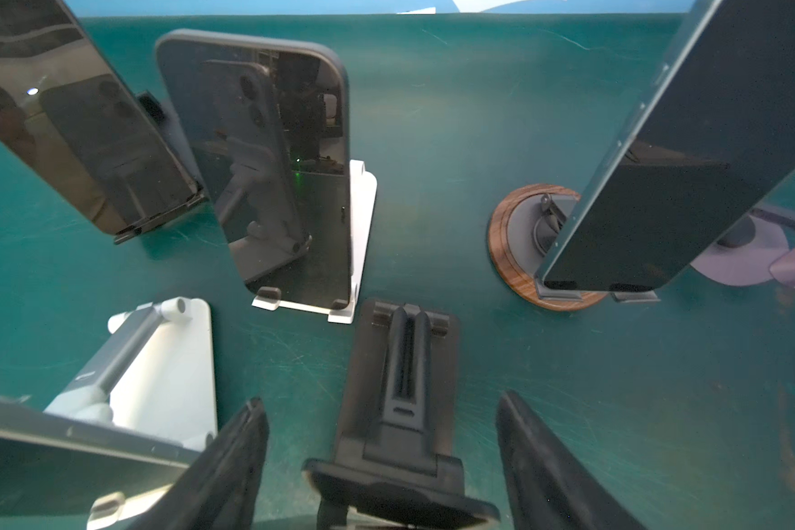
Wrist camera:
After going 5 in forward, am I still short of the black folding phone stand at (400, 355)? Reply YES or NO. NO
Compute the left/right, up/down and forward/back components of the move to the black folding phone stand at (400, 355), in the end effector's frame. Move the gripper 1.6 cm right, 3.7 cm down and 5.7 cm forward.
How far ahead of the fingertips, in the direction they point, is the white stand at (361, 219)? Something like 15.5 cm.
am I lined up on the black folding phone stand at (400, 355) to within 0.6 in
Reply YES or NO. NO
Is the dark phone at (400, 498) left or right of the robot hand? Pretty sure it's right.
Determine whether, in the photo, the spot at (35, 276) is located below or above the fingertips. In the photo, the spot at (35, 276) is above the fingertips.
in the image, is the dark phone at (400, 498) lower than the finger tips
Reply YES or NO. YES.
